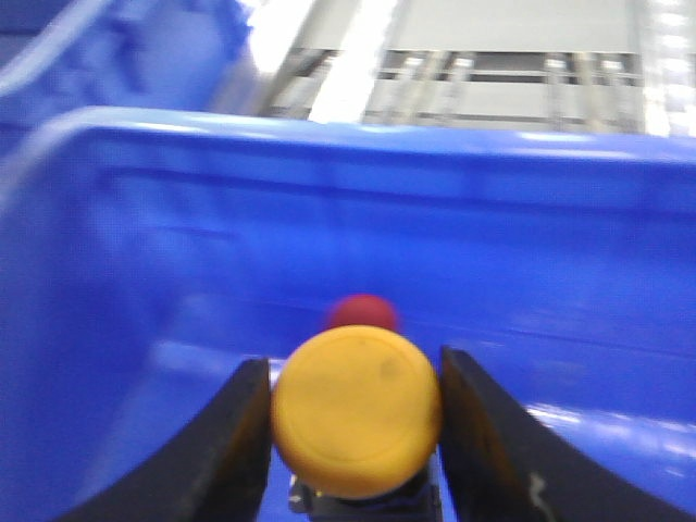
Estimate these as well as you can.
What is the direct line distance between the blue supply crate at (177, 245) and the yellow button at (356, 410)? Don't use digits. two hundred fifty-seven millimetres
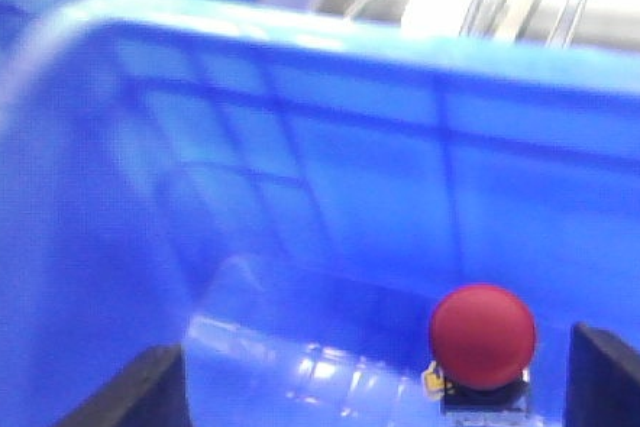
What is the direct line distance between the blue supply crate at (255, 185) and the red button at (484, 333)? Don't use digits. one hundred twenty-one millimetres
